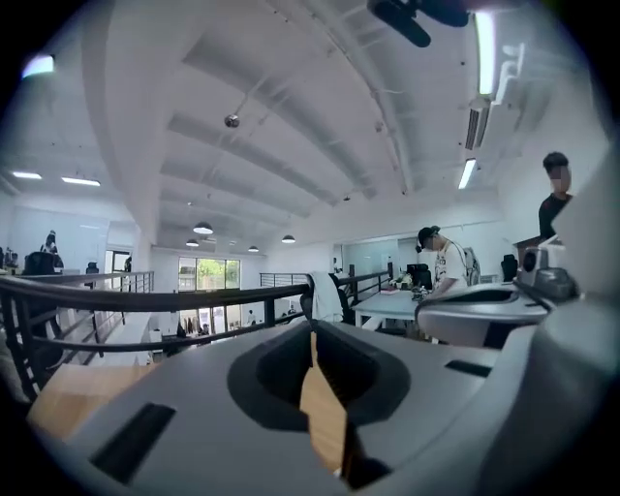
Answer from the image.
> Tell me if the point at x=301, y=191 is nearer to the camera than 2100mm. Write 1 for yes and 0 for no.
0
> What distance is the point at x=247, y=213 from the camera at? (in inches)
Roughly 217.1in.
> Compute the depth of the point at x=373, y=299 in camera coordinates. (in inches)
Roughly 64.7in.
